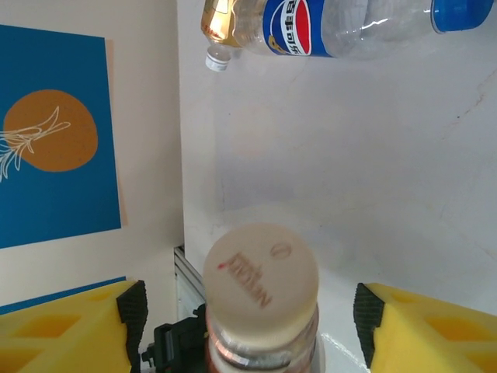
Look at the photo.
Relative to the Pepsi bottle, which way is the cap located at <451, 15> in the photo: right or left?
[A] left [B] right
[B] right
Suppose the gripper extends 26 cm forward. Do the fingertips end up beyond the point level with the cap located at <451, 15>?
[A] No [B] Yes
[B] Yes
